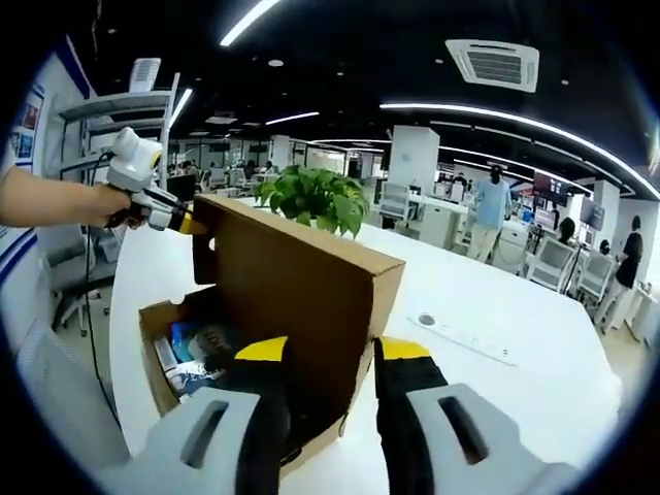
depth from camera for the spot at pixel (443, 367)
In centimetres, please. 30.4 centimetres, roughly.
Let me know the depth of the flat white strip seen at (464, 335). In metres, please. 0.380 metres from the camera.
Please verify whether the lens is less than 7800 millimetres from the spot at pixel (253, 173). yes
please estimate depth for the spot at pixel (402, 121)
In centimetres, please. 485.9 centimetres or so.
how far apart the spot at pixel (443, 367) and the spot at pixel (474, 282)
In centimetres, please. Somewhere around 44.4 centimetres.
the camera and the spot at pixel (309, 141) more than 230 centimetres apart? yes
